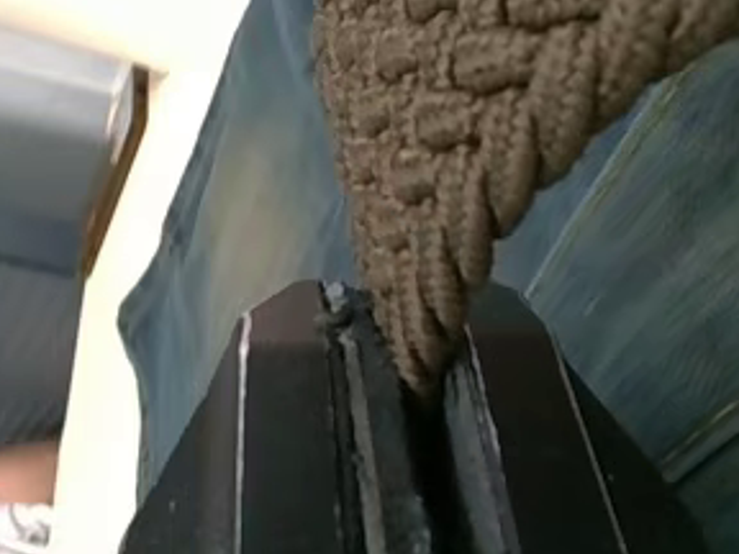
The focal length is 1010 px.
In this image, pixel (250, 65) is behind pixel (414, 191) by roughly 39.2 cm.
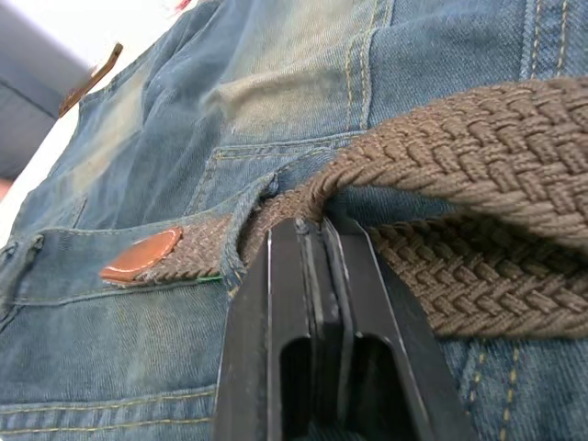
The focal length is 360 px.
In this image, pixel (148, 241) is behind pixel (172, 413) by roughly 5.3 cm.
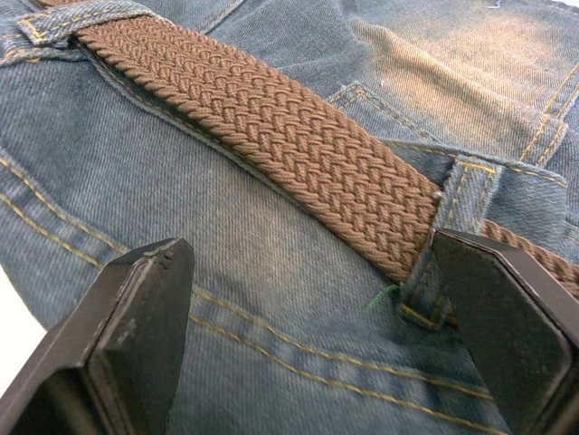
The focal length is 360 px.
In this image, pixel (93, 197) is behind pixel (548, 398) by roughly 4.9 cm.
